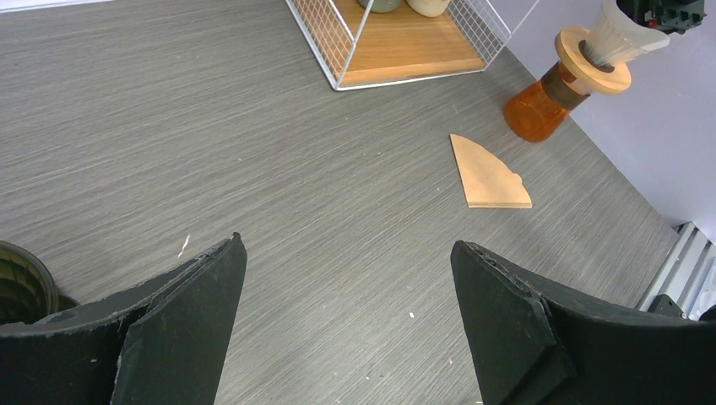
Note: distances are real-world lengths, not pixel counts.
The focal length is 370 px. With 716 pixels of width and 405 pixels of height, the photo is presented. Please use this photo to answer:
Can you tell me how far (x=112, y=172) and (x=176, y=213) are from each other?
0.073 meters

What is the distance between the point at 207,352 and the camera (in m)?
0.109

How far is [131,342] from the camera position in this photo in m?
0.072

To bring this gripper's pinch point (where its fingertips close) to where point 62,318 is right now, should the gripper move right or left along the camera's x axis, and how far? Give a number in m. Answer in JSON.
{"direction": "left", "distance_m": 0.055}

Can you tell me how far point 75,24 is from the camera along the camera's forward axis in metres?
0.411

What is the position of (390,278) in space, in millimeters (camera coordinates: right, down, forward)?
(36, 83, 402)

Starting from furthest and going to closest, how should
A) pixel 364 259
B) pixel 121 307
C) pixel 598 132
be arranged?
pixel 598 132 → pixel 364 259 → pixel 121 307

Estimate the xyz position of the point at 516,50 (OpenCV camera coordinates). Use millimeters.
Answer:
(310, -300, 709)

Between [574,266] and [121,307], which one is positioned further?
[574,266]

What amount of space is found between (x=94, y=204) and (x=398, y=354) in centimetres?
32.4

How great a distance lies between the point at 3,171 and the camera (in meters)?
0.321

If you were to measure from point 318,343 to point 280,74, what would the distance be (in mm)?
339

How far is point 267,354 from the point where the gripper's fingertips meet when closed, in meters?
0.227

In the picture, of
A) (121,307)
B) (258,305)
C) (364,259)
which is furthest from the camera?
(364,259)

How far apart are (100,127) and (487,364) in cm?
41.7

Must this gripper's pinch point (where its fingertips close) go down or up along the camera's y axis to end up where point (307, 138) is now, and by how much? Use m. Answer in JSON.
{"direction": "up", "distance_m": 0.098}

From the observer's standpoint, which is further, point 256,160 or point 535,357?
point 256,160

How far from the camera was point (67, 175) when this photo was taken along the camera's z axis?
0.338 metres

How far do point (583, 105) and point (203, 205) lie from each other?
703 mm

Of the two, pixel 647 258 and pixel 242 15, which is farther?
pixel 647 258

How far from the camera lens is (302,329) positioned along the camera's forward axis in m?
0.347

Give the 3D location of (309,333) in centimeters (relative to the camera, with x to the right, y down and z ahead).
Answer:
(-4.6, 12.5, 34.8)

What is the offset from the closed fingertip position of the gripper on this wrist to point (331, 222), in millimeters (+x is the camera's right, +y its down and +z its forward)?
(-26, 3, 260)

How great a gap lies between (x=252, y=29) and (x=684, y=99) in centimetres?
68.3

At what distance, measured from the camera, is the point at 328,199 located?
0.420 metres

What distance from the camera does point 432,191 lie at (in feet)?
1.568

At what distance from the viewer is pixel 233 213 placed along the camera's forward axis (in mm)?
376
